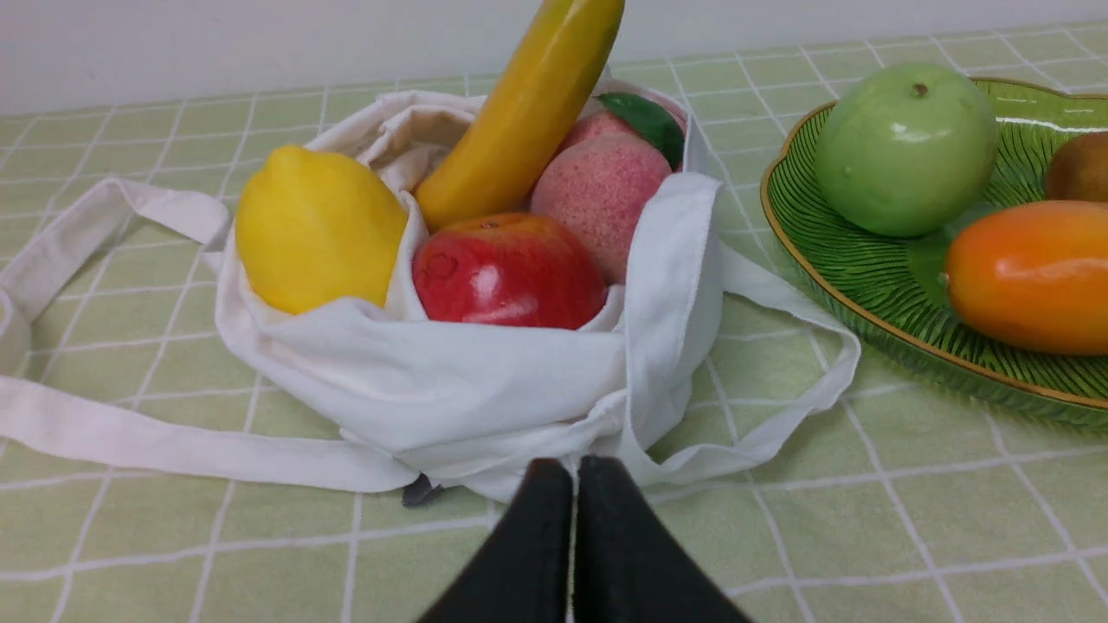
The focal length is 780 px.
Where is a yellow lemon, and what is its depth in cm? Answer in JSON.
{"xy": [315, 226], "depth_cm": 27.1}
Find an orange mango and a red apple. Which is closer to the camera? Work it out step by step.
Orange mango: pixel (1030, 272), depth ≈ 28.6 cm
Red apple: pixel (507, 272), depth ≈ 25.2 cm
Depths: 25.2 < 28.6
Closer to the camera: red apple
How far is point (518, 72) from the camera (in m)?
0.298
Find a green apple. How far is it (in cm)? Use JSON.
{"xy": [905, 147], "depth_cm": 34.0}
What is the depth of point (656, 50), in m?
0.552
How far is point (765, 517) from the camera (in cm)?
27.1
